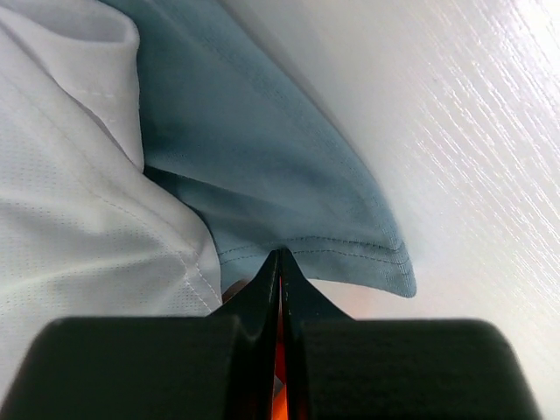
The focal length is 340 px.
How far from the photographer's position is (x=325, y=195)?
0.363 feet

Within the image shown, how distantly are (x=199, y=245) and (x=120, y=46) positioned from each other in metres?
0.075

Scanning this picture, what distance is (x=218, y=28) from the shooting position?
82 mm

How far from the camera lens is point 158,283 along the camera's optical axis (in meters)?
0.131

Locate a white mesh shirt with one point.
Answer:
(70, 201)

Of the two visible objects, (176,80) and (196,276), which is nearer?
(176,80)

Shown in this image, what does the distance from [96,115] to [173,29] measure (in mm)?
31

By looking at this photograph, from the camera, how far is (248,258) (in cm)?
15.0

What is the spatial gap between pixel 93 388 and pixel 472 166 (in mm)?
105

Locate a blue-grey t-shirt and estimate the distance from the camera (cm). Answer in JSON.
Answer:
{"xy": [262, 166], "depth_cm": 10.9}

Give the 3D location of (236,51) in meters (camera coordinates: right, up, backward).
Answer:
(-0.012, 0.041, -0.085)

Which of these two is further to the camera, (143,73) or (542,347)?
(542,347)

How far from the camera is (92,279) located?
0.115 metres

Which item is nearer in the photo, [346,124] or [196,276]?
[346,124]

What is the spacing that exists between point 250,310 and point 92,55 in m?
0.071

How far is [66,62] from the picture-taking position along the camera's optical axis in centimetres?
8.0

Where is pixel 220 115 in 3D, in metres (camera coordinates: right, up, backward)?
(-0.018, 0.029, -0.100)

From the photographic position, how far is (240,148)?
0.107 meters

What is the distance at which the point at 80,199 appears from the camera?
0.101 meters
